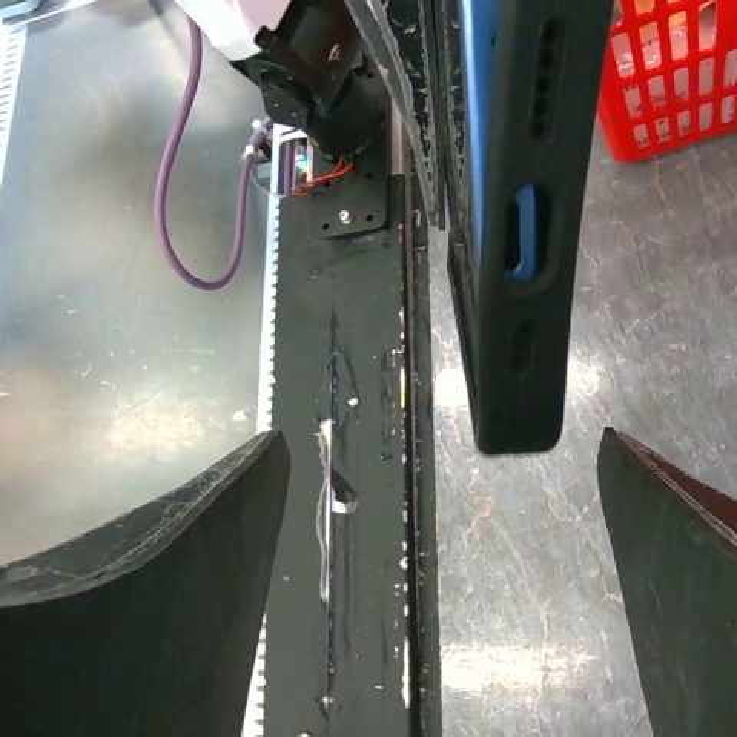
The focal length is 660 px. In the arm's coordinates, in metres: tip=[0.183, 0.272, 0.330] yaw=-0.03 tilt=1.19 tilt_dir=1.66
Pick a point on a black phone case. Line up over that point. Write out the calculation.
Black phone case: pixel (551, 31)
Where the gripper would land: (581, 526)
Offset right in the image ~ 0.038 m, ignoring height (the point only appears left of the landing spot because of the viewpoint)
Offset up in the image ~ 0.025 m
Image right, in the arm's axes = (cos(yaw), sin(yaw)) = (cos(-0.03), sin(-0.03)) = (1.000, -0.030)
Image up, in the arm's axes = (-sin(yaw), cos(yaw)) = (0.030, 1.000)
Move = offset right * image right + offset up * image up = 0.038 * (1.000, -0.030) + 0.025 * (0.030, 1.000) = (0.039, 0.024) m
New position = tip + move = (0.183, 0.272) + (0.039, 0.024) = (0.222, 0.296) m
Distance to move = sqrt(0.039**2 + 0.024**2) = 0.046 m
Lined up already (within 0.02 m)? 0.046 >= 0.02, so no
